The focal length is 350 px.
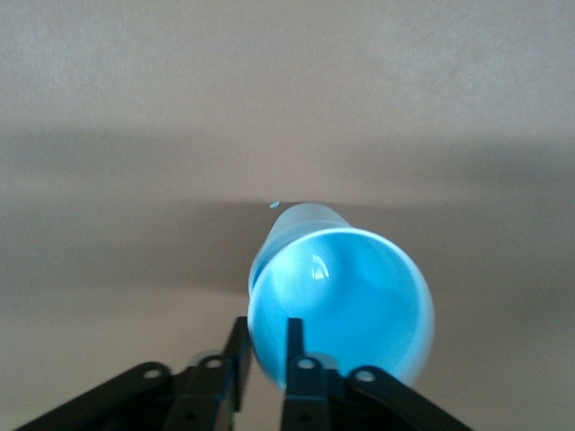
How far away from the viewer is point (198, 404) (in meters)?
0.09

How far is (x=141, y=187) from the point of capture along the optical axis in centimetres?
25.3

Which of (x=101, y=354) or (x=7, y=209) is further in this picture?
(x=101, y=354)

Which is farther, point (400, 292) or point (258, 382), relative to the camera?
point (258, 382)

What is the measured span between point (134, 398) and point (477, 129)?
253 mm

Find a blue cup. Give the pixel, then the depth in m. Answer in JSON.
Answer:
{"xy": [337, 301], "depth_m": 0.235}

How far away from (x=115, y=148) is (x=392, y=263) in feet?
0.66

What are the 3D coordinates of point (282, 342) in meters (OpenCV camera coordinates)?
(-0.004, 0.061, 0.171)

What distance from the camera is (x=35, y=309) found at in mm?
286

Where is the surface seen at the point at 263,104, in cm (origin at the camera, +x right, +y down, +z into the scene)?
(-1.8, -7.8, 23.5)

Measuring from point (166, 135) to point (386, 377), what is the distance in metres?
0.21

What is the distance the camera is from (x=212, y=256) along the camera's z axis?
0.890ft

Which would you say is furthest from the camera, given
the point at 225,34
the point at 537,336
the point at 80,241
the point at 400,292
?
the point at 537,336

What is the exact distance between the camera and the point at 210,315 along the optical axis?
289mm

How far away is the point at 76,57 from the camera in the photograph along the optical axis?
0.740 ft

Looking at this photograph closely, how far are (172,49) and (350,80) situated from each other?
0.387 feet

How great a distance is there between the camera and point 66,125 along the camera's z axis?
239mm

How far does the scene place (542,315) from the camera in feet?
0.95
